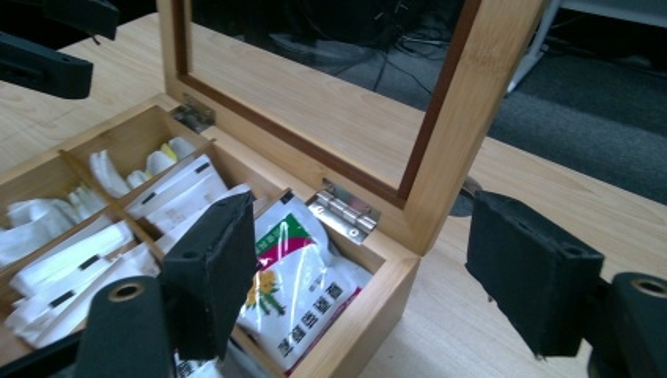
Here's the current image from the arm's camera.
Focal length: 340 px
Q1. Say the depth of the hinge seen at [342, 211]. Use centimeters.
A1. Roughly 18.3 centimeters from the viewpoint.

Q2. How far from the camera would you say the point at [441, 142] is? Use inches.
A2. I'd say 5.5 inches.

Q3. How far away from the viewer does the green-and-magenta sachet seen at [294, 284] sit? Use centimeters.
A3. Estimated at 17.5 centimeters.

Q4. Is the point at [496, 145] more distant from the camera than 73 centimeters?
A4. no

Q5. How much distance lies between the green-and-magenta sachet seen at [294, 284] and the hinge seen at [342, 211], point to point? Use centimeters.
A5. Best guess: 4.5 centimeters.

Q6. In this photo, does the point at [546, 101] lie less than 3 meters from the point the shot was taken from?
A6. yes

